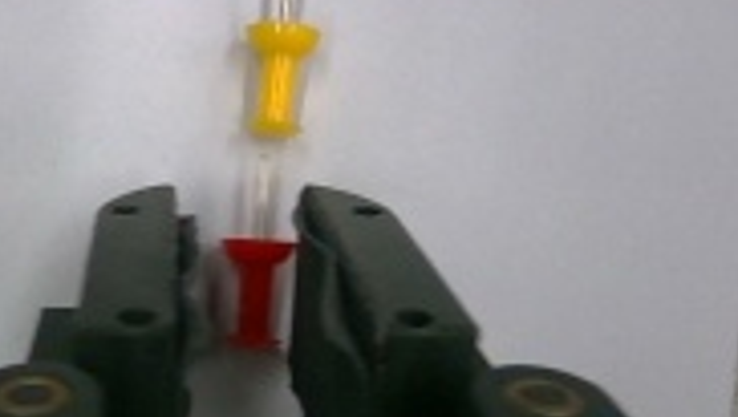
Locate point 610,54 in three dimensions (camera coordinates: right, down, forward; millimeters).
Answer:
(31, -20, 128)

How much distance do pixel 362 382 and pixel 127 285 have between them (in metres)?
0.02

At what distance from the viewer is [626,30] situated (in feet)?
0.42

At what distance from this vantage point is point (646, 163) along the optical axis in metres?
0.13

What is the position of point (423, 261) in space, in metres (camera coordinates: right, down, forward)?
(0.005, 0.005, 0.080)

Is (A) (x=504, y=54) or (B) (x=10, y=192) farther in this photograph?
(A) (x=504, y=54)

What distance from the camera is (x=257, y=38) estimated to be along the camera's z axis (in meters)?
0.11

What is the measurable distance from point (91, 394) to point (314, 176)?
2.44 inches

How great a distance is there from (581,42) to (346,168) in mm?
36

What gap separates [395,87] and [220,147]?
2.4 cm

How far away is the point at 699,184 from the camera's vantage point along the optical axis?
0.423 ft

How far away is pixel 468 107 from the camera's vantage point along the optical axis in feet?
0.40

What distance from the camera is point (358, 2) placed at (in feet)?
0.39

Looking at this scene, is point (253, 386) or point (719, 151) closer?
point (253, 386)

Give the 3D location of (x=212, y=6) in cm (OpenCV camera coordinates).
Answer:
(-2.0, -2.6, 11.3)

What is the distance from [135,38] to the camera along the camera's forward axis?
11.0 cm

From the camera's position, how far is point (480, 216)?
11.9 centimetres

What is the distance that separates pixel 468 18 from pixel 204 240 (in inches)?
1.79

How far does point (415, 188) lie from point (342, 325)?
0.04 meters

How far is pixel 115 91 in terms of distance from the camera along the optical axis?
0.354 ft
